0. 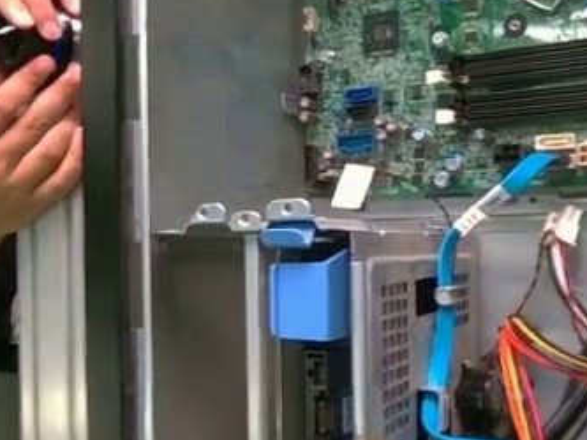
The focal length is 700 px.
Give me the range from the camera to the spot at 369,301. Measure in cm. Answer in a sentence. The distance from the camera to the spot at 369,301 is 24.4 cm.
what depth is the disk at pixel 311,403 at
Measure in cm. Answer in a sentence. The depth at the disk at pixel 311,403 is 23.9 cm.
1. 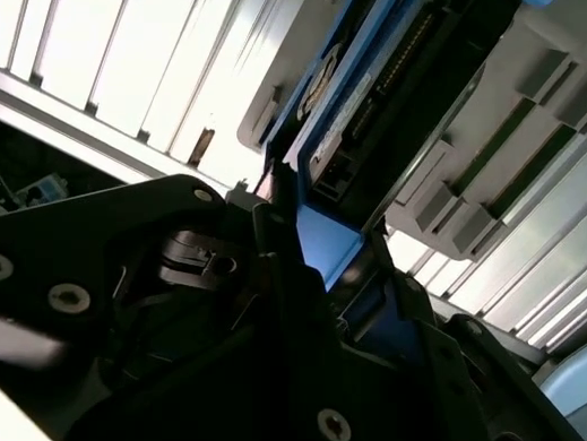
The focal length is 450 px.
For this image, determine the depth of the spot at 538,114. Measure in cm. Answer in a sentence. The spot at 538,114 appears at a camera distance of 30.4 cm.
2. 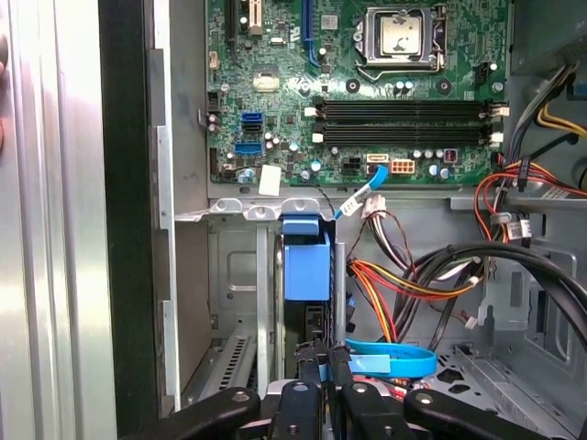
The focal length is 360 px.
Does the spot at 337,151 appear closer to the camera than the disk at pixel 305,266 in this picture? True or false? False.
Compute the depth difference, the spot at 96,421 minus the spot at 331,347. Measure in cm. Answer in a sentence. From the viewpoint, the spot at 96,421 is farther than the spot at 331,347 by approximately 16.8 cm.
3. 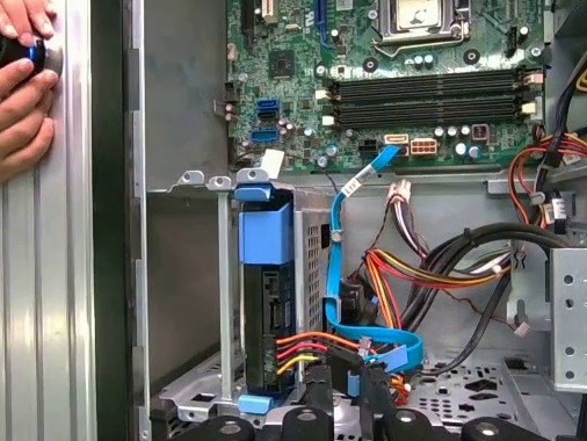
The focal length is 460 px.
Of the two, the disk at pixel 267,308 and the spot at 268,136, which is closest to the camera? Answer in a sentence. Looking at the disk at pixel 267,308 and the spot at 268,136, what sits nearer the lens is the disk at pixel 267,308.
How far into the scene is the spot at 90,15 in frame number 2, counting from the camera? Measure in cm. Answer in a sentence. As far as I can tell, the spot at 90,15 in frame number 2 is 31.5 cm from the camera.
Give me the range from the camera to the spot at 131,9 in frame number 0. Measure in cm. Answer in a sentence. Relative to the camera, the spot at 131,9 in frame number 0 sits at a depth of 26.7 cm.
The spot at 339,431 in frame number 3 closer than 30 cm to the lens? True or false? True.
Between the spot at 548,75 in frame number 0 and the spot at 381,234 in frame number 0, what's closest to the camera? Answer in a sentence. Between the spot at 548,75 in frame number 0 and the spot at 381,234 in frame number 0, the one closer to the camera is the spot at 381,234 in frame number 0.
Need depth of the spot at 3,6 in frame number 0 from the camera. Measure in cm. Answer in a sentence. Measured from the camera, the spot at 3,6 in frame number 0 is 48.7 cm away.
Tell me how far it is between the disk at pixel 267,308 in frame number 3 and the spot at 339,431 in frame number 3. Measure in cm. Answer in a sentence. In the real scene, the disk at pixel 267,308 in frame number 3 and the spot at 339,431 in frame number 3 are separated by 6.9 cm, point to point.
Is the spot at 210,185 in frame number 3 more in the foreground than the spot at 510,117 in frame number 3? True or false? True.
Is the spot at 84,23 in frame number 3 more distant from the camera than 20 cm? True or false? True.
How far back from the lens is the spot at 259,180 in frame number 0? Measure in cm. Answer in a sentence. The range from the camera to the spot at 259,180 in frame number 0 is 36.9 cm.
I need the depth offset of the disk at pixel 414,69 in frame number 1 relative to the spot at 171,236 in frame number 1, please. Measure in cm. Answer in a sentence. Behind the spot at 171,236 in frame number 1, at a greater camera distance, sits the disk at pixel 414,69 in frame number 1, by 2.6 cm.
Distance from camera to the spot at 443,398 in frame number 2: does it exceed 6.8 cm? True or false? True.
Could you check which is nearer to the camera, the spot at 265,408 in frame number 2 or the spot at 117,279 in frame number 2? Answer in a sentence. Depth-wise, of the spot at 265,408 in frame number 2 and the spot at 117,279 in frame number 2, the nearer is the spot at 265,408 in frame number 2.
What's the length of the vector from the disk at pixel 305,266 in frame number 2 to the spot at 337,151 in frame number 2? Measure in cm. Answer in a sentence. The vector from the disk at pixel 305,266 in frame number 2 to the spot at 337,151 in frame number 2 has a length of 15.1 cm.
